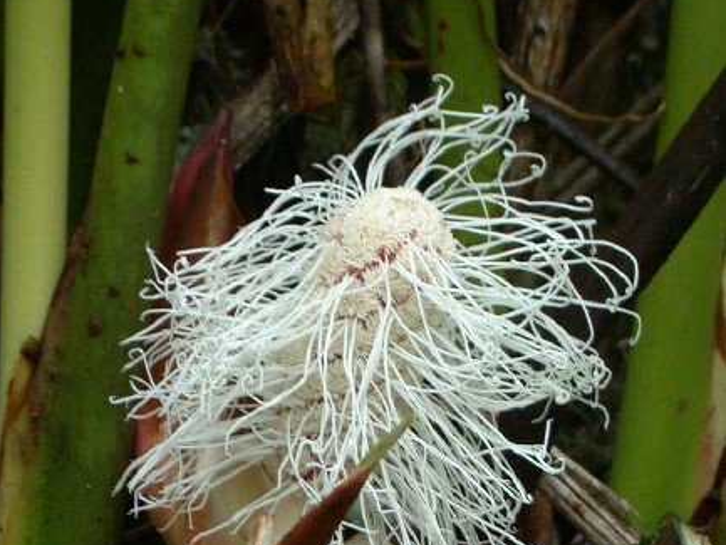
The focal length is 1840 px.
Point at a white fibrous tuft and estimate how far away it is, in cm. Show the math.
Position in the image: (381, 344)
Edge pixels: (134, 500), (587, 213)
Size in the image = √((587 - 134)² + (500 - 213)²) = 536 px
True size ≈ 12.0 cm
Distance = focal length · true size / size in the image = 1840 · 12.0 / 536 = 41.2 cm
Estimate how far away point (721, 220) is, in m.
0.462
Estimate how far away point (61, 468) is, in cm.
43.5
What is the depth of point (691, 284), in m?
0.461
